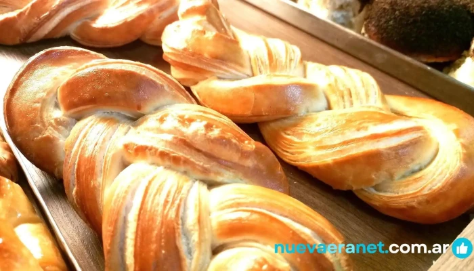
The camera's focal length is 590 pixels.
The baked bread crust seen at (159,169) appears at a camera distance of 26.5 centimetres.
